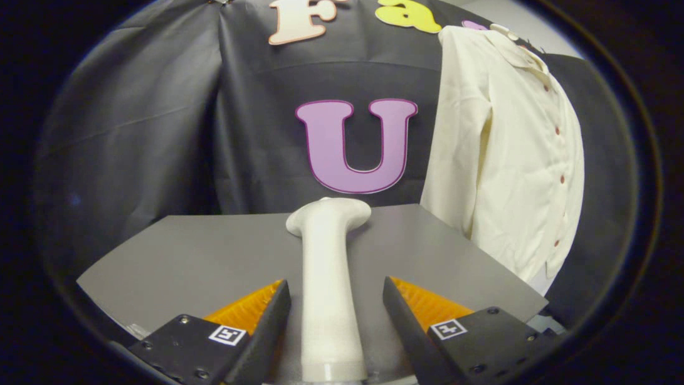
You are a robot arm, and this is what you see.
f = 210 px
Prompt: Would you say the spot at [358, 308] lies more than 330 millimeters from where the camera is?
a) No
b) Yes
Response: a

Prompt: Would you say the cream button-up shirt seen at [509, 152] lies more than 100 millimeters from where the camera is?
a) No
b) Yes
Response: b

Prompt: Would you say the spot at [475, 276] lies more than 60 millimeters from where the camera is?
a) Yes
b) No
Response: a

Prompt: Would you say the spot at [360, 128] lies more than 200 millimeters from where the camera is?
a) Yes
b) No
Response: a

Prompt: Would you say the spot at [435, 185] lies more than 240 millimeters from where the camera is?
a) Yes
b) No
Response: a

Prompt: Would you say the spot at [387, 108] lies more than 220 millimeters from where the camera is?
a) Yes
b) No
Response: a

